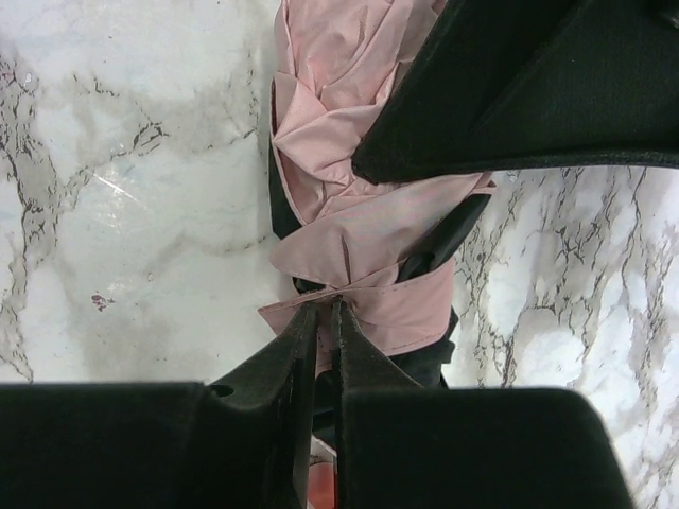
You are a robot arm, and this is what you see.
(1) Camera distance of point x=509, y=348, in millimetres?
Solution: 220 millimetres
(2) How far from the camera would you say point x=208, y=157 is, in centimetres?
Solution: 15.6 centimetres
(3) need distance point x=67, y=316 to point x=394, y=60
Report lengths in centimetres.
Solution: 15.5 centimetres
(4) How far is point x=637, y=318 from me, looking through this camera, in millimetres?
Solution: 232 millimetres
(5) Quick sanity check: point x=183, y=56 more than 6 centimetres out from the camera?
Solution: yes
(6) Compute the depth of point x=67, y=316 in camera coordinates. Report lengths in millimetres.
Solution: 165 millimetres
